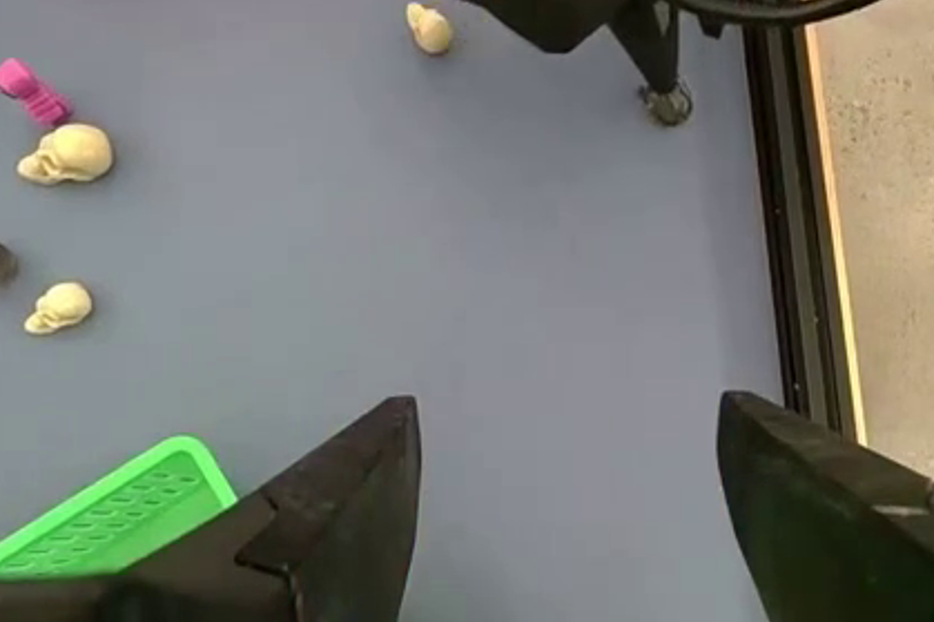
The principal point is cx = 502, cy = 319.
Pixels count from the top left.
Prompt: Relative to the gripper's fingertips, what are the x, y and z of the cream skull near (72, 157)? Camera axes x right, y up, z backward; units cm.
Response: -17.0, 7.7, -16.2

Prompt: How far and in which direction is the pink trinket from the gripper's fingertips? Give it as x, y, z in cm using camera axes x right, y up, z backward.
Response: -18.2, 9.7, -16.7

